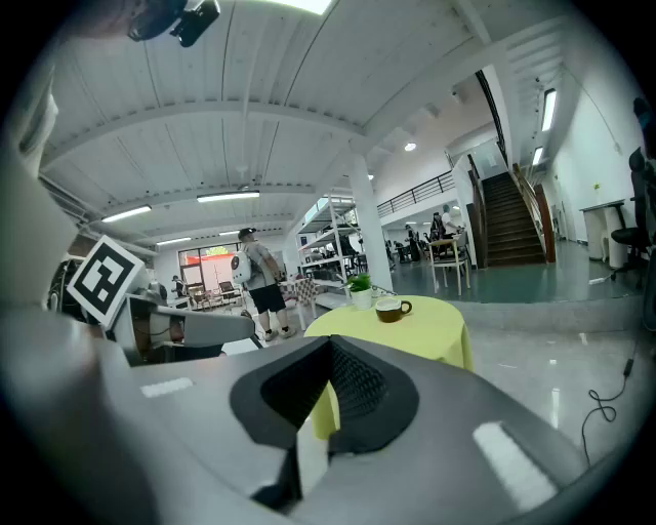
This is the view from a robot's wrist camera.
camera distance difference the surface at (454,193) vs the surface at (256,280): 2.4 m.
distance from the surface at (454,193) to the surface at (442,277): 4.3 m.
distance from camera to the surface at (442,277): 2.4 m.
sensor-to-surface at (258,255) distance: 2.1 m.
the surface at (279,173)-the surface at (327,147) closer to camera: The surface at (327,147).
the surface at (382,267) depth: 2.2 m.
